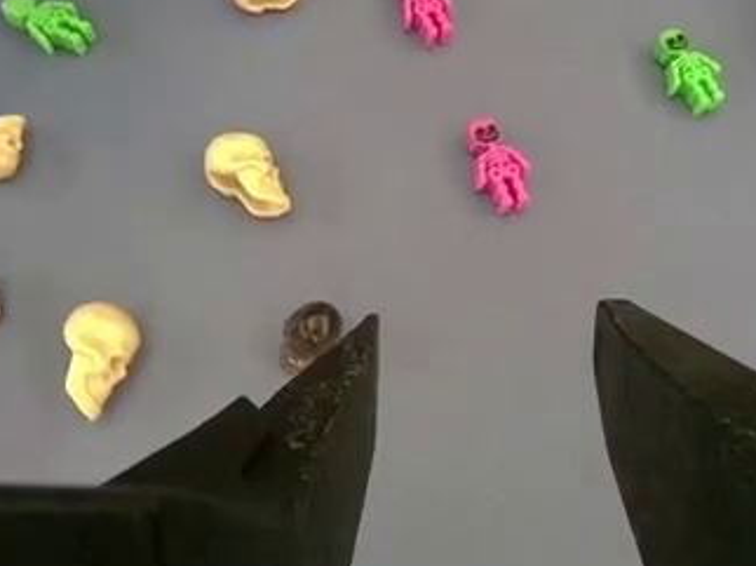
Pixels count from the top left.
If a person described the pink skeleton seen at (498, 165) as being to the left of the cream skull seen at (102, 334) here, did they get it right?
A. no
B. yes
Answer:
A
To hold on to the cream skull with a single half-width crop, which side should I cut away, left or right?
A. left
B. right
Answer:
B
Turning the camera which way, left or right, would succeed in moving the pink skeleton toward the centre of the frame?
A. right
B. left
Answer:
A
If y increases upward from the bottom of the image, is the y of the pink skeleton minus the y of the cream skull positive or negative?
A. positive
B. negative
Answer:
A
